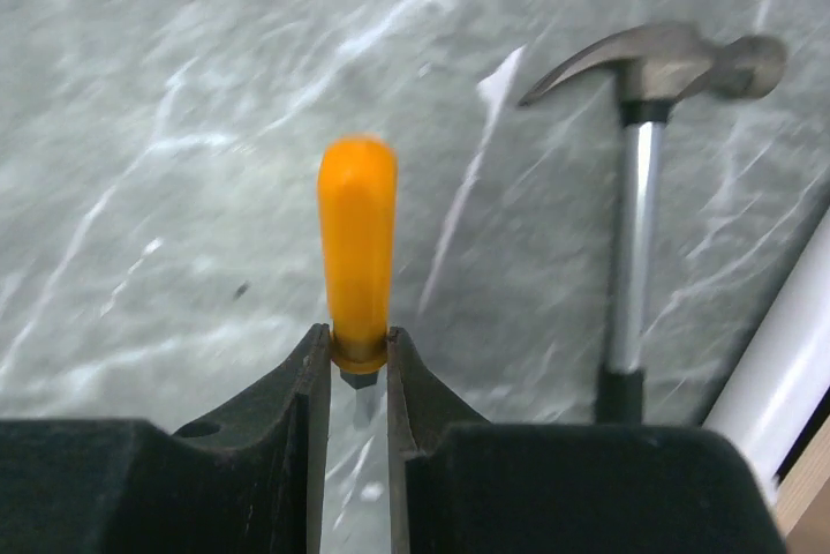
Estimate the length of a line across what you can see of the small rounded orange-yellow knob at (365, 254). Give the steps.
True size: about 1.4 cm
Edge pixels: (324, 253), (391, 256)
Size in the image = sqrt((391 - 324)^2 + (256 - 253)^2) = 67 px
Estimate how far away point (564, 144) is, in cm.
17.9
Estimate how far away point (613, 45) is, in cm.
17.0
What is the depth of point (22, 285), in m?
0.183
